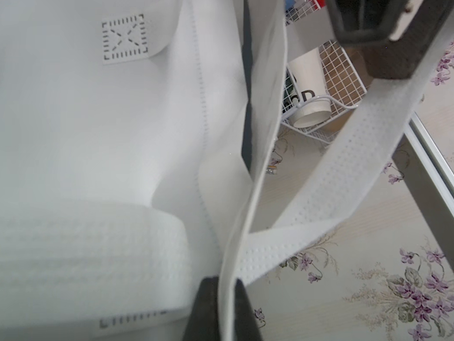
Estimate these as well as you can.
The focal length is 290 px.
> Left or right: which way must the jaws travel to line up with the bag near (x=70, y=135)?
My answer: left.
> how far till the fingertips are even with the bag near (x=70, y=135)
The bag near (x=70, y=135) is 4.3 cm ahead.
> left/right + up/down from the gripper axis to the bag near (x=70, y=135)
Move 6.1 cm left and 3.1 cm up.
